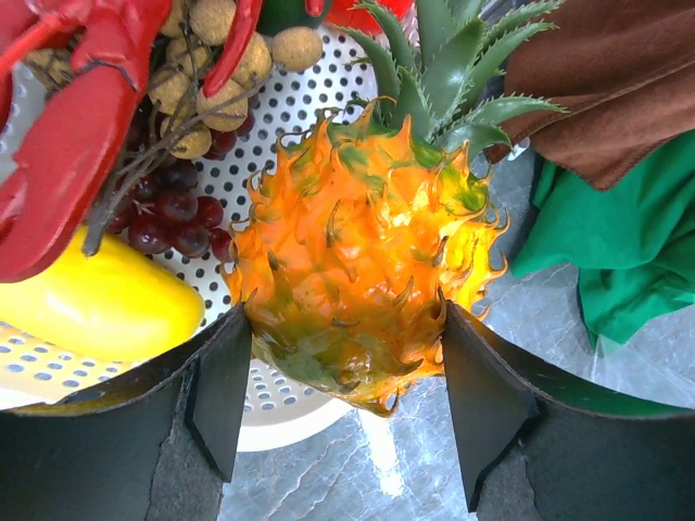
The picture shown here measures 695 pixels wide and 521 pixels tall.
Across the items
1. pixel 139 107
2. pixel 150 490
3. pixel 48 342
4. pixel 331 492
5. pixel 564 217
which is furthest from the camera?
pixel 564 217

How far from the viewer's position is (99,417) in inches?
2.21

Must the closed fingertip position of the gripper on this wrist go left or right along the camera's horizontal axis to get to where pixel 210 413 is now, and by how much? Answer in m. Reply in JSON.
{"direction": "left", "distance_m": 0.030}

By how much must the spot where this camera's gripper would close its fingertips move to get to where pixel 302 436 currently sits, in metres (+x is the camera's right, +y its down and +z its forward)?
(-0.024, 0.068, 0.062)

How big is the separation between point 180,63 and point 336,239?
14.2cm

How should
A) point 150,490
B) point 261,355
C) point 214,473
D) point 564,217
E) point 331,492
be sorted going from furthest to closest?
1. point 564,217
2. point 331,492
3. point 261,355
4. point 214,473
5. point 150,490

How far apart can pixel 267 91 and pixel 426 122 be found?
0.18 meters

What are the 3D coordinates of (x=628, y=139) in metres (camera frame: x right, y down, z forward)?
(0.159, -0.071, 0.244)

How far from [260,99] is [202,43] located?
0.298ft

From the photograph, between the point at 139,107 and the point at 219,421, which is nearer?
the point at 219,421

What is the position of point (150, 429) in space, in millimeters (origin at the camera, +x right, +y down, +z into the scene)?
(-32, 26, 66)

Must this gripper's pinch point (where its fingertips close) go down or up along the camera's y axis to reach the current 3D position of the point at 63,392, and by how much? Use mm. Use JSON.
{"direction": "down", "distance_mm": 39}

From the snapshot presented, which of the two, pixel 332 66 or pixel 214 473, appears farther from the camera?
pixel 332 66

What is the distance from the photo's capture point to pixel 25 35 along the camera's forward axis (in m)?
0.14

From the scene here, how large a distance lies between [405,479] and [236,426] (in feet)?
0.84

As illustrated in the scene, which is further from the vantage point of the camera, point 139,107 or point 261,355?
point 139,107

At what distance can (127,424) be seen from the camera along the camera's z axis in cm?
6.0

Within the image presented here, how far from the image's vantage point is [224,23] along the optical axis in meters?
0.19

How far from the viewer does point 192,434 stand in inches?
3.25

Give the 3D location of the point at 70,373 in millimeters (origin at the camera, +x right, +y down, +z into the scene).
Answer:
(-136, 54, 203)

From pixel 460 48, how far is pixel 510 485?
0.408 ft

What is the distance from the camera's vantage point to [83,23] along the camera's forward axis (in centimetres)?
15.4

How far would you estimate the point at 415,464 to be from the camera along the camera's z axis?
330 millimetres

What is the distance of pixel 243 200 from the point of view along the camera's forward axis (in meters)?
0.28

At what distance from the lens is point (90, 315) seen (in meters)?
0.21

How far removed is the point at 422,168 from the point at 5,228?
0.467ft

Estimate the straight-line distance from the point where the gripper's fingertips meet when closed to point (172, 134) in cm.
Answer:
11.4
